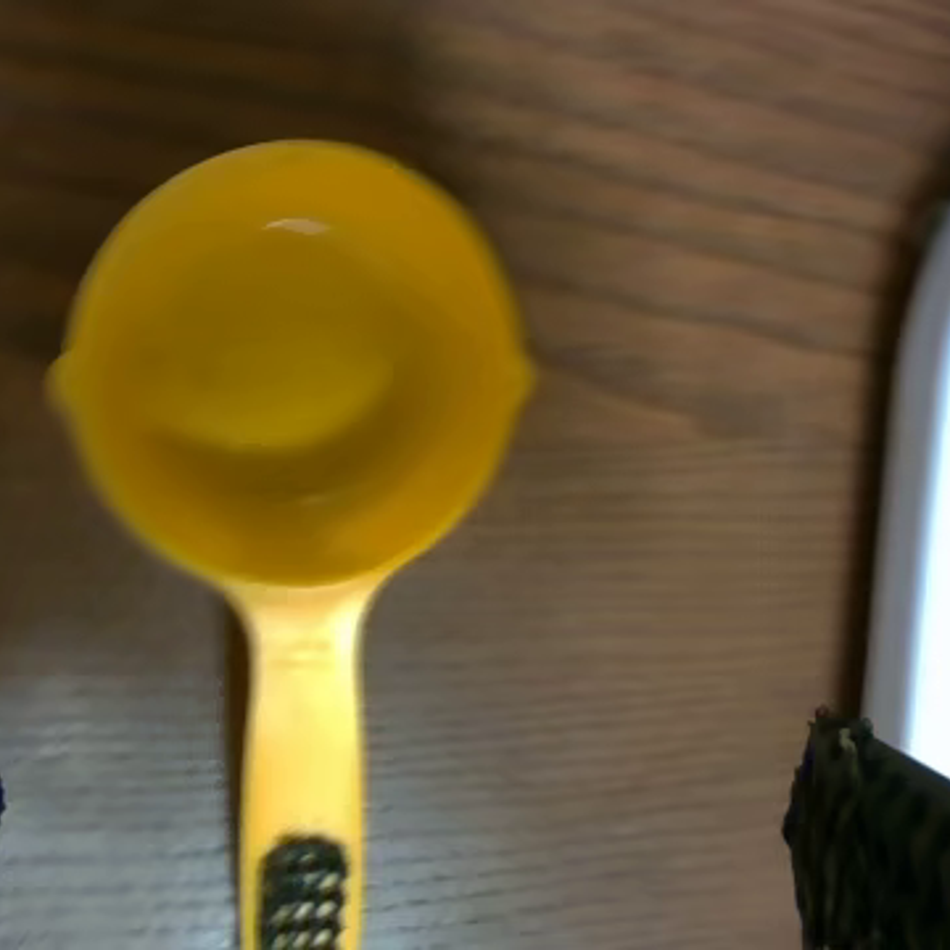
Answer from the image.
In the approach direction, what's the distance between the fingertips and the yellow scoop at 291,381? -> about 7.2 cm
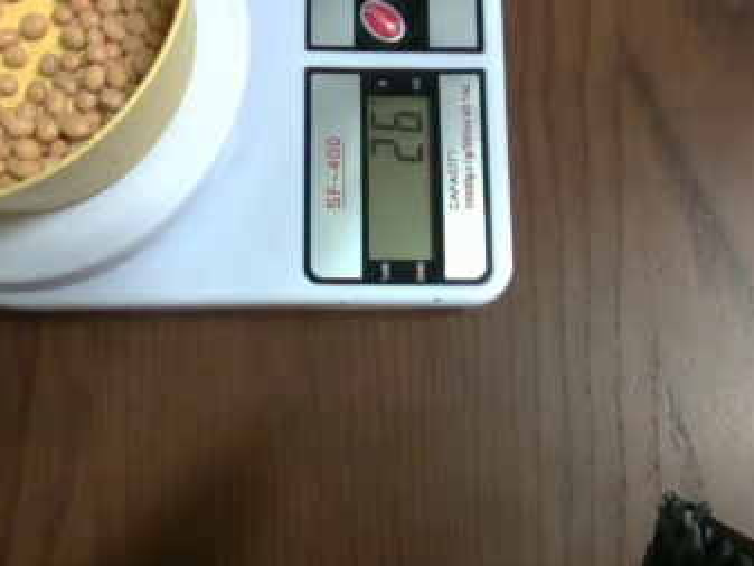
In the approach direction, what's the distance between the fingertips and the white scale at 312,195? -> about 13.9 cm
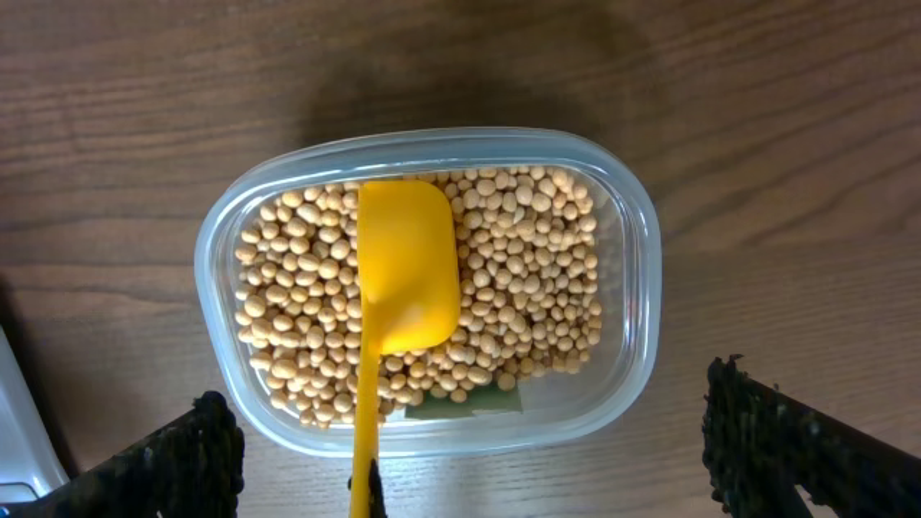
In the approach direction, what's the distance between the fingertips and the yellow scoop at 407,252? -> about 7.0 cm
